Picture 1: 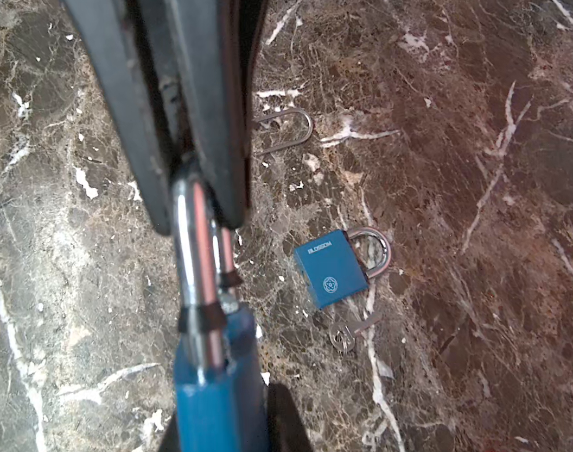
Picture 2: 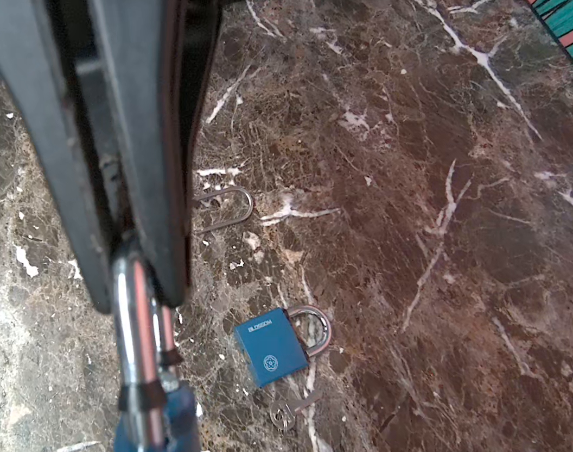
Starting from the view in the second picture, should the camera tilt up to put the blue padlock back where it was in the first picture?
no
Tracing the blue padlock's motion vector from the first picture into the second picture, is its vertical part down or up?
down
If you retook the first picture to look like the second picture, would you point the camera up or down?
up
